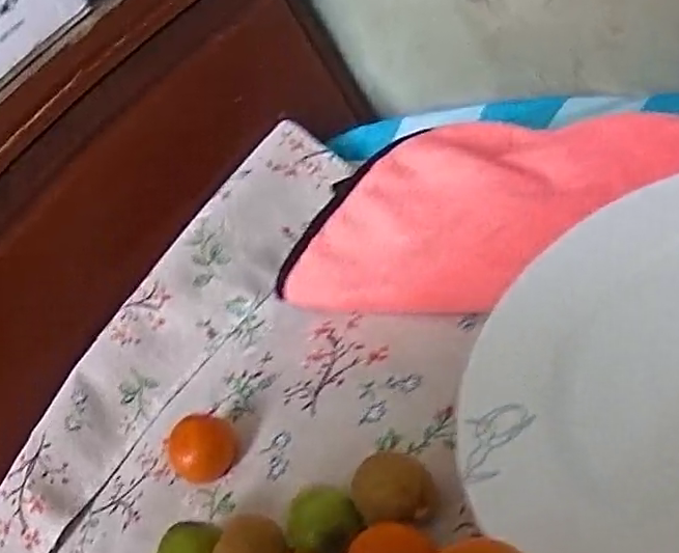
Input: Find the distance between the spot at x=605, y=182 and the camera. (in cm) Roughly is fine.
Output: 32 centimeters.
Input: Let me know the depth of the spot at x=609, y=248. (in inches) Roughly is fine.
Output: 11 inches.
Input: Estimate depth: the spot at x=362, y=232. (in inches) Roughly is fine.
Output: 14 inches.
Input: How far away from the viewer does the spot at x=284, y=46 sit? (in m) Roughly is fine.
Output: 0.52 meters.
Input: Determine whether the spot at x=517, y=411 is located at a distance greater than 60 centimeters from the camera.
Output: No.
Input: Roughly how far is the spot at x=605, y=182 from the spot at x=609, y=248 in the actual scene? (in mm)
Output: 40 millimeters.
